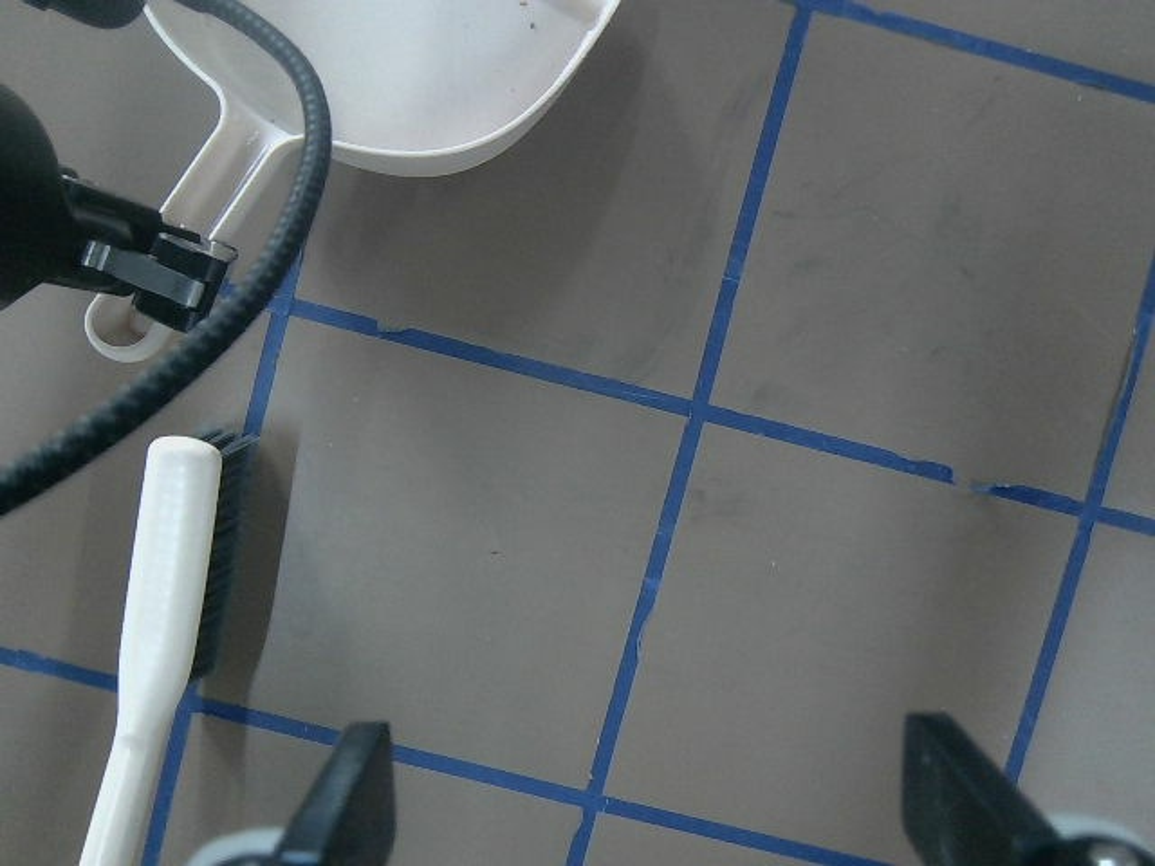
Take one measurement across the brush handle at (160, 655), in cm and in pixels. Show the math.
Real size ≈ 3.8 cm
Edge pixels: (119, 648), (190, 660)
Size in the image = sqrt((190 - 119)^2 + (660 - 648)^2) = 72 px
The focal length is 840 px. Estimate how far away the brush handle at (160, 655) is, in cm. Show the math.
Distance from the camera = focal length * real size / size in the image = 840 * 3.8 / 72 = 44.3 cm
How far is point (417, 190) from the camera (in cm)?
47.8
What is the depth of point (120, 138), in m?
0.474
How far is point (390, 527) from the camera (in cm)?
48.8
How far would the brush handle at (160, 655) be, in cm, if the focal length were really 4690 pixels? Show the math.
Distance from the camera = focal length * real size / size in the image = 4690 * 3.8 / 72 = 247.5 cm
